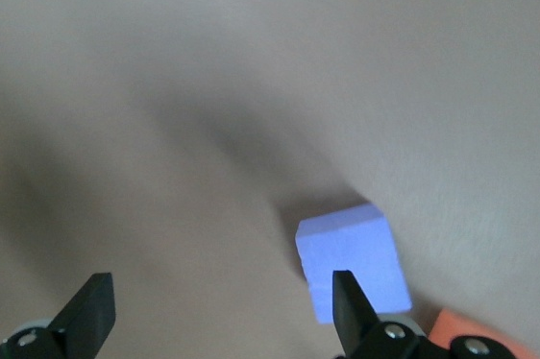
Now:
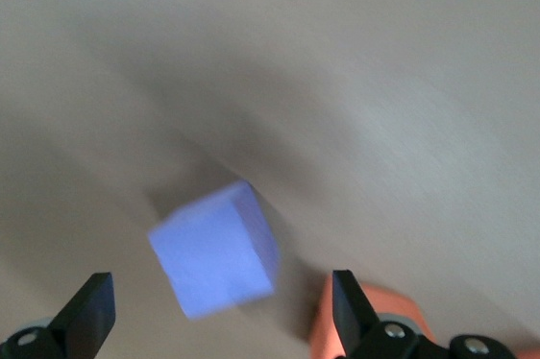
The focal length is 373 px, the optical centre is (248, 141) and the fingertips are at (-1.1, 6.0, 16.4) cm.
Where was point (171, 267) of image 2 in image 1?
[313, 271]
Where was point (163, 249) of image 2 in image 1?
[310, 252]
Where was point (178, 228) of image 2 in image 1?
[329, 236]
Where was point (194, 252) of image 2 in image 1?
[341, 261]
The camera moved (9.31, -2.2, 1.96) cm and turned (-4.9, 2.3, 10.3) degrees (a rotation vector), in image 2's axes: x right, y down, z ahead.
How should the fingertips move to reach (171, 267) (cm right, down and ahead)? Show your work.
In image 1: (313, 271)
Lens distortion: small
Without the rotation = (313, 271) rotated by (4.9, -2.3, -10.3) degrees = (315, 224)
Disparity in x = 315 - 171 = 144 px
Pixels from centre = 315 - 248 = 67 px
Depth = (focal length · move right - pixels from centre · move ahead) / disparity = (373 · 9.31 - 67 · 1.96) / 144 = (3472.63 - 131.32) / 144 = 3341.31 / 144 = 23.2 cm
Right of the camera = (x - centre x) · depth / focal length = (171 - 248) · 23.2 / 373 = -4.8 cm
Down from the camera = (y - centre y) · depth / focal length = (267 - 141) · 23.2 / 373 = 7.8 cm
From the fingertips = (right, down, depth) - fingertips = (-4.8, 7.8, 23.2) - (-1.1, 6.0, 16.4) = (-3.7, 1.8, 6.8) cm
Between the fingers? no
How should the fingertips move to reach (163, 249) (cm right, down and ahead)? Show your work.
In image 1: (310, 252)
Lens distortion: small
Without the rotation = (310, 252) rotated by (4.9, -2.3, -10.3) degrees = (309, 207)
Disparity in x = 309 - 163 = 146 px
Pixels from centre = 309 - 248 = 61 px
Depth = (focal length · move right - pixels from centre · move ahead) / disparity = (373 · 9.31 - 61 · 1.96) / 146 = (3472.63 - 119.56) / 146 = 3353.07 / 146 = 23.0 cm
Right of the camera = (x - centre x) · depth / focal length = (163 - 248) · 23.0 / 373 = -5.2 cm
Down from the camera = (y - centre y) · depth / focal length = (249 - 141) · 23.0 / 373 = 6.7 cm
From the fingertips = (right, down, depth) - fingertips = (-5.2, 6.7, 23.0) - (-1.1, 6.0, 16.4) = (-4.1, 0.7, 6.6) cm
Between the fingers? no
